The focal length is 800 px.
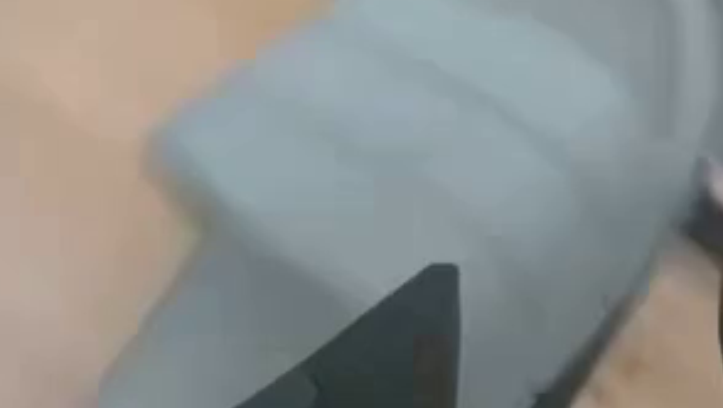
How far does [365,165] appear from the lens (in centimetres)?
17.7

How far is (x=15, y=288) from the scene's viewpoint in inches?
9.56

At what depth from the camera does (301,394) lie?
7.2cm

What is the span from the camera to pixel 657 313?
34.3 centimetres

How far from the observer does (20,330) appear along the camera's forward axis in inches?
9.41

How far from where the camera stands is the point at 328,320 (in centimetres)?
17.4

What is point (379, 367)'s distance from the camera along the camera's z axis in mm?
76

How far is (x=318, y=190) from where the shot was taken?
0.176 m

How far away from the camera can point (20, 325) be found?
239 mm
